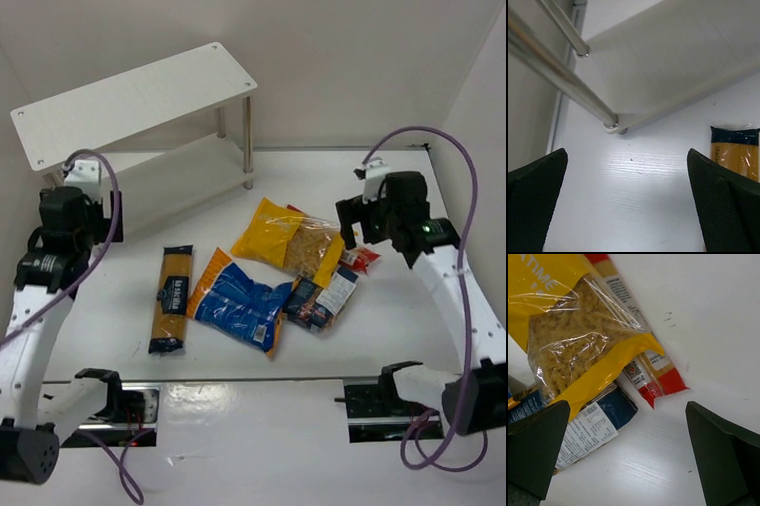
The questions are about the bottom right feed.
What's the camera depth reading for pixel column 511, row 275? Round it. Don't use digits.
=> twenty-seven centimetres
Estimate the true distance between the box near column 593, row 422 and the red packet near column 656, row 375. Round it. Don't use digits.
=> eleven centimetres
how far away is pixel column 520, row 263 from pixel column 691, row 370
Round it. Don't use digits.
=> thirty centimetres
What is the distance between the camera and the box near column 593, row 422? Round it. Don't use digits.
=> twenty-nine centimetres
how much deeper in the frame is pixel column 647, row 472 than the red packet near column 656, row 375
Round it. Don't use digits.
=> five centimetres
